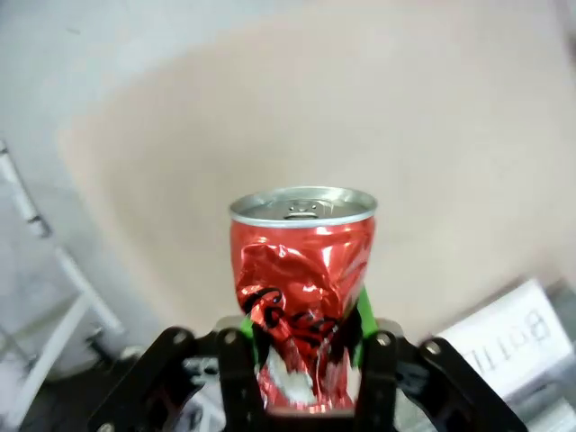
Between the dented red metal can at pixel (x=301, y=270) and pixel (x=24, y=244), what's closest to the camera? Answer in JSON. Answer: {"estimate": "dented red metal can at pixel (x=301, y=270)"}
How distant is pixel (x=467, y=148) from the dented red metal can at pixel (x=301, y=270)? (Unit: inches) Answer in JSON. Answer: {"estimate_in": 7.2}
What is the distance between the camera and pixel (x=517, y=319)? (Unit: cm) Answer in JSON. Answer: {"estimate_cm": 23.7}
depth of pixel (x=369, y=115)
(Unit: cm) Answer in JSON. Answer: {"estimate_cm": 20.2}
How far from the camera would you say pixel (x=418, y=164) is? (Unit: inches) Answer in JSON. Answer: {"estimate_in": 8.6}
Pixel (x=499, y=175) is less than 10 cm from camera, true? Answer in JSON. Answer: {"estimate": false}
